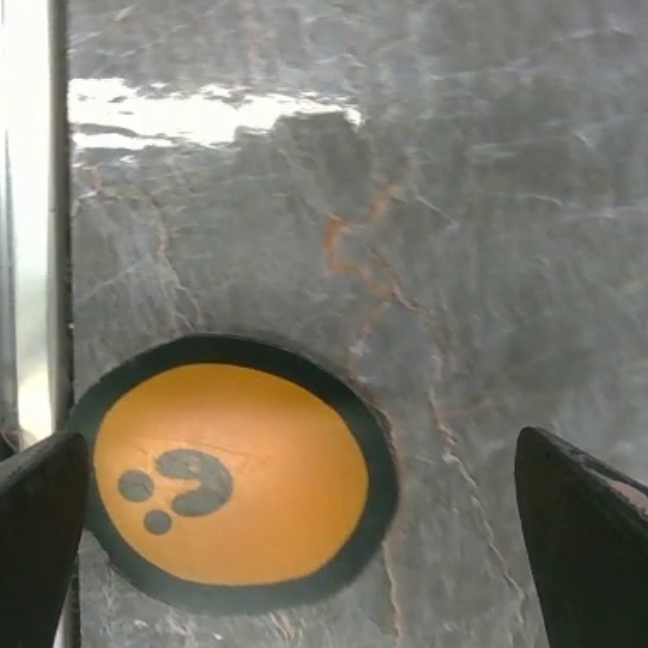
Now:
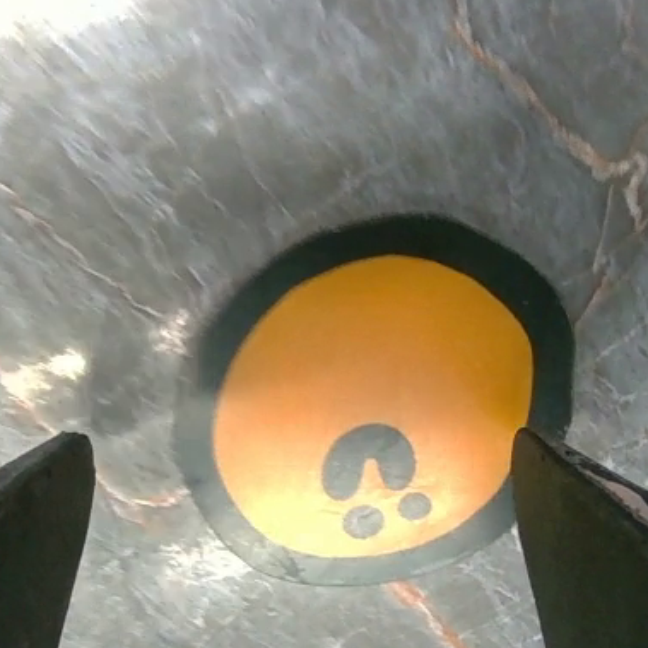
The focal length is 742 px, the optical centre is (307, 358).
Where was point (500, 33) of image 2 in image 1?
out of view
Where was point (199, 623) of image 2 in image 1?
out of view
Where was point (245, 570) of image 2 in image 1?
out of view
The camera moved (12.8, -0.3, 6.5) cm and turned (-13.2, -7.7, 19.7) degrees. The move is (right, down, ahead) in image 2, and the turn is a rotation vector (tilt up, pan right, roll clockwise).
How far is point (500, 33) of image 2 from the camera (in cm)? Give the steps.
In image 1: out of view, so can't triangulate
Depth by eye ≈ 12.2 cm
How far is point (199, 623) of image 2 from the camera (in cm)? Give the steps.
In image 1: out of view, so can't triangulate
Depth by eye ≈ 18.4 cm
